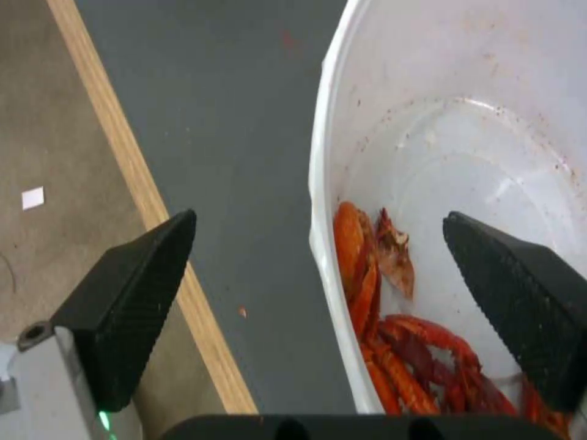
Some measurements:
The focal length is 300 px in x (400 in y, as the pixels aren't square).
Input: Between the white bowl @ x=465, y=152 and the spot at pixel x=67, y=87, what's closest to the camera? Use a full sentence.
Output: Looking at the white bowl @ x=465, y=152 and the spot at pixel x=67, y=87, what sits nearer the lens is the white bowl @ x=465, y=152.
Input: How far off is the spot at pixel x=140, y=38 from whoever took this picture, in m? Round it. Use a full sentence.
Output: Relative to the camera, the spot at pixel x=140, y=38 sits at a depth of 0.21 metres.
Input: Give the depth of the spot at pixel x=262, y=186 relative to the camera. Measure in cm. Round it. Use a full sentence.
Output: From the viewpoint of this photo, the spot at pixel x=262, y=186 is 19 centimetres away.
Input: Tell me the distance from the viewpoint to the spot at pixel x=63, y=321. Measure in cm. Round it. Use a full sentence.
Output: The spot at pixel x=63, y=321 appears at a camera distance of 7 centimetres.
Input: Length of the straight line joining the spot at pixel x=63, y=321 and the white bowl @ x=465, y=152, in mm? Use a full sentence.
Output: Between the spot at pixel x=63, y=321 and the white bowl @ x=465, y=152, the distance is 229 millimetres.
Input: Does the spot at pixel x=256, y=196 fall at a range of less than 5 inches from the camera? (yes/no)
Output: No
